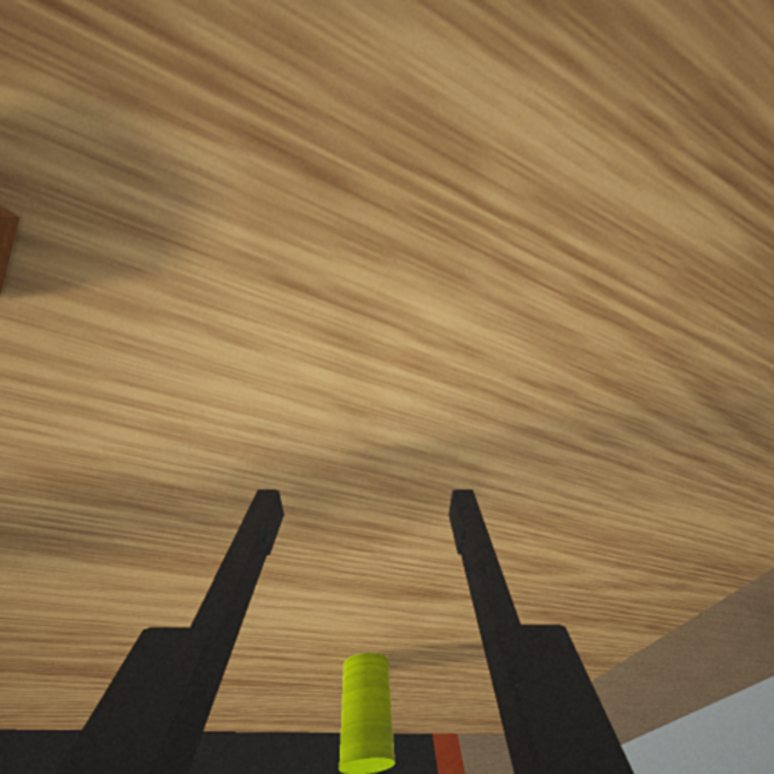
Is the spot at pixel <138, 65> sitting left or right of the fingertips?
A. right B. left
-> B
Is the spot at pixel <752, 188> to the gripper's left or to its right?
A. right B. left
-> A
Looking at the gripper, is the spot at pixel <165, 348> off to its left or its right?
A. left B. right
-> A
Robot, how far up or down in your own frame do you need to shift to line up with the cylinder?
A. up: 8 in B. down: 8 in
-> B
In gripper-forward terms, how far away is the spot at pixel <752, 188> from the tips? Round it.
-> 1 in.
